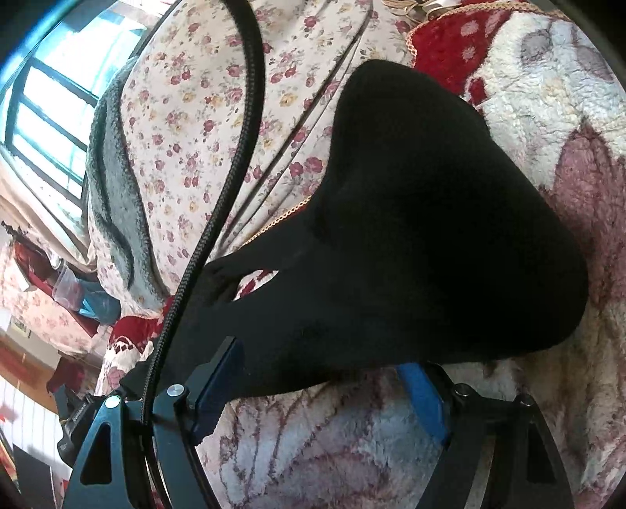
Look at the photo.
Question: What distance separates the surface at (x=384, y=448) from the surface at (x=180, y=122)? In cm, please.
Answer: About 54.1 cm

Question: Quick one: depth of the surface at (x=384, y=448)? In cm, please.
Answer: About 8.4 cm

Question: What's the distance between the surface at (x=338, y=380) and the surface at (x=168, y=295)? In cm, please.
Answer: About 61.2 cm

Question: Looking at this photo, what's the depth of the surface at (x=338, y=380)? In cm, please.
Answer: About 12.5 cm

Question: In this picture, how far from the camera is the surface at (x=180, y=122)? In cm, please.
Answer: About 34.2 cm

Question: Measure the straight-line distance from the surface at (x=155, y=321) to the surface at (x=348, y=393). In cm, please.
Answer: About 77.3 cm

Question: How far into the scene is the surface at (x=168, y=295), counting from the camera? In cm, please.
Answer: About 57.6 cm

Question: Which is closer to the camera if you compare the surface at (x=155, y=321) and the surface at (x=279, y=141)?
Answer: The surface at (x=279, y=141)

